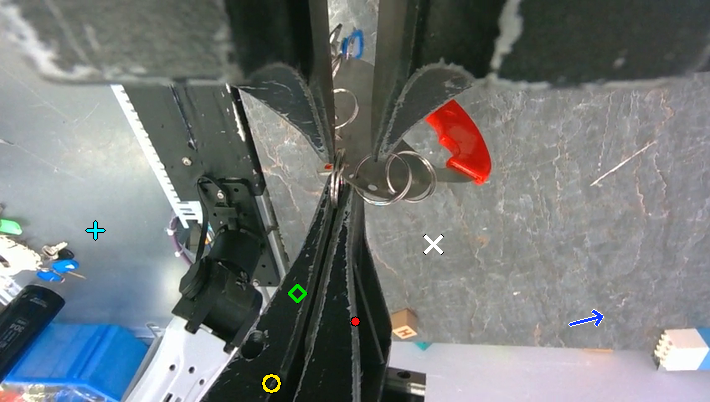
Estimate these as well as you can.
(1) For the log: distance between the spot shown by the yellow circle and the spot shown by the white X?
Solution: 39.3cm
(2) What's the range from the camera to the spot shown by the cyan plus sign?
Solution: That's 52.3cm.
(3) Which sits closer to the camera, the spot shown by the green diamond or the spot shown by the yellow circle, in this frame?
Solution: The spot shown by the yellow circle, by the look of it.
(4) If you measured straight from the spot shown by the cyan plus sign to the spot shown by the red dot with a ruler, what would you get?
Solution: It comes to 54.8cm.
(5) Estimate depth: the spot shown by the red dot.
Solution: Depth: 12.1cm.
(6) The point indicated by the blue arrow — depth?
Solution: Estimated at 53.6cm.
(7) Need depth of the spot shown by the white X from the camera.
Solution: 47.5cm, roughly.
